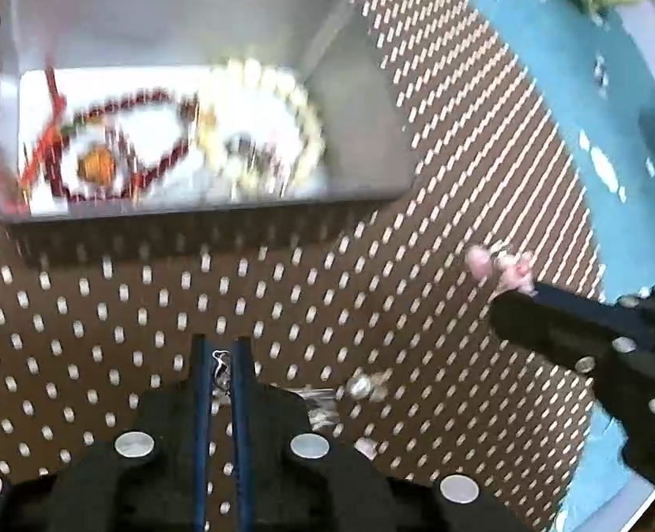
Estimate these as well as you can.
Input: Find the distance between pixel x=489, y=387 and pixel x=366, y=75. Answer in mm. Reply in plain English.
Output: The segment joining pixel x=489, y=387 and pixel x=366, y=75 has a length of 174 millimeters.
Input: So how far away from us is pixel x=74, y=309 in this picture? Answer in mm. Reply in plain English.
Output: Measured from the camera, pixel x=74, y=309 is 170 millimeters away.
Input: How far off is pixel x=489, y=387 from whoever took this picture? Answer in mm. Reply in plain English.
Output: Pixel x=489, y=387 has a depth from the camera of 253 millimeters.
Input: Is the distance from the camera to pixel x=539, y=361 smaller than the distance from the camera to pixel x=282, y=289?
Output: No
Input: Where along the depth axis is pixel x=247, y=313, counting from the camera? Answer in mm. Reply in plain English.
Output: The camera sees pixel x=247, y=313 at a depth of 202 millimeters.
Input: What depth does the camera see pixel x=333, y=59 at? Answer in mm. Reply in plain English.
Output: In camera coordinates, pixel x=333, y=59 has a depth of 207 millimeters.
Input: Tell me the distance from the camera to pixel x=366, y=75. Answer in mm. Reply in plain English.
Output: The photo places pixel x=366, y=75 at a depth of 188 millimeters.
